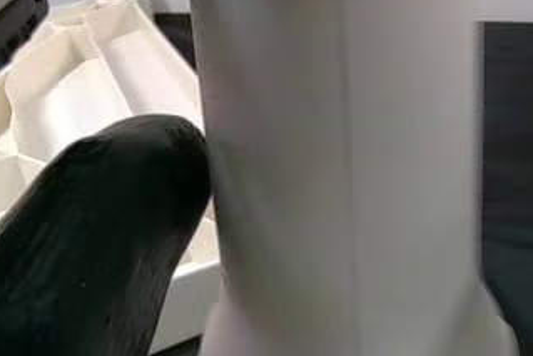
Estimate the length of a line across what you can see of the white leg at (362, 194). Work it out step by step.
Actual span ~ 3.7 cm
Endpoints: (216, 198), (477, 192)
Span in pixels = sqrt((477 - 216)**2 + (198 - 192)**2) = 261 px
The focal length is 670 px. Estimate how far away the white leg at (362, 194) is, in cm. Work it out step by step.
Depth = focal length * actual span / span in pixels = 670 * 3.7 / 261 = 9.5 cm
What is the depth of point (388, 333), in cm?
9.0
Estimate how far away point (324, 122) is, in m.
0.079
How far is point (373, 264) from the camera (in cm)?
8.6
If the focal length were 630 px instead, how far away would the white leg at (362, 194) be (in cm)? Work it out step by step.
Depth = focal length * actual span / span in pixels = 630 * 3.7 / 261 = 8.9 cm
